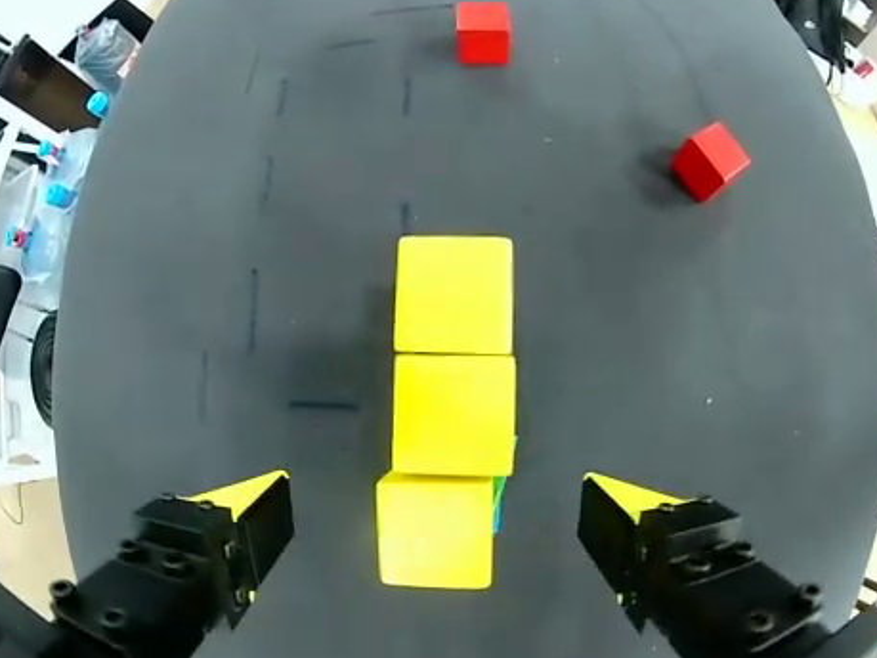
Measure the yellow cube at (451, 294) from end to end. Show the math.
True size ≈ 3.0 cm
Endpoints: (397, 293), (513, 296)
Size in pixels = √((513 - 397)² + (296 - 293)²) = 116 px
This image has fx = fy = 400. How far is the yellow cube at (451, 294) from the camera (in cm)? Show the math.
Distance = focal length · true size / size in pixels = 400 · 3.0 / 116 = 10.3 cm
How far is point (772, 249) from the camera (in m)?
0.177
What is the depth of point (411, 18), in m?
0.219
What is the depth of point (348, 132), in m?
0.211
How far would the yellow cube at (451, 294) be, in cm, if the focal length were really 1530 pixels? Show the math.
Distance = focal length · true size / size in pixels = 1530 · 3.0 / 116 = 39.6 cm
